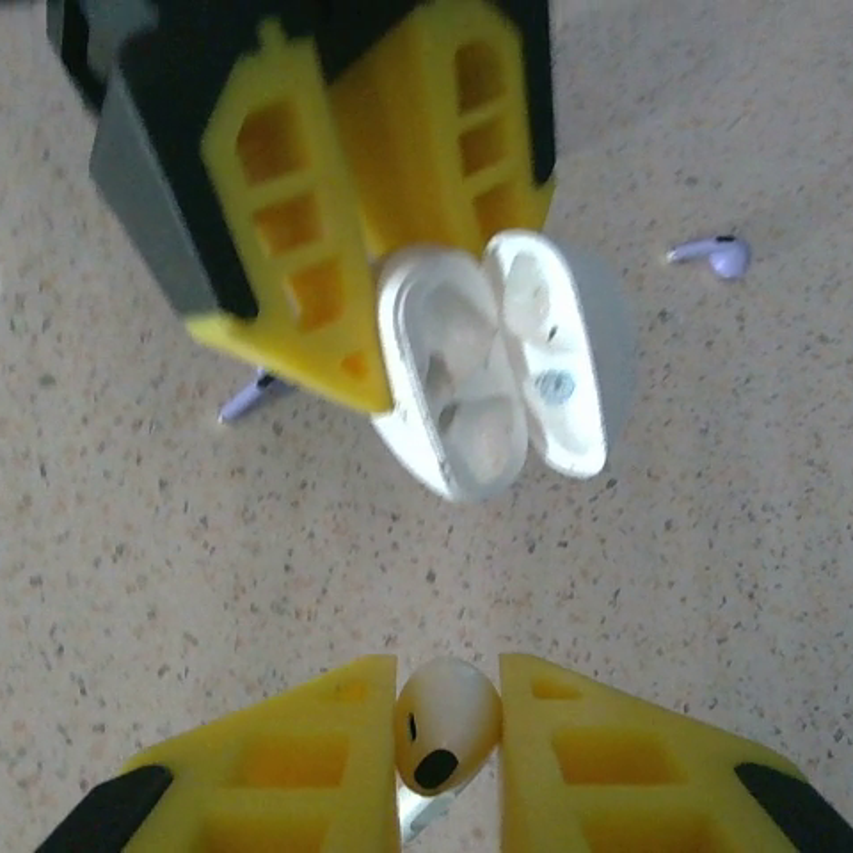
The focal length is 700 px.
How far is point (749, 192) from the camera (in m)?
0.29
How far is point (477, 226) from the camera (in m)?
0.12
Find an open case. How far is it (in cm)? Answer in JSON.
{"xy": [462, 382], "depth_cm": 12.3}
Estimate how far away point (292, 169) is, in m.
0.10
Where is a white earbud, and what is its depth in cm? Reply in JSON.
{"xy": [446, 720], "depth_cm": 8.0}
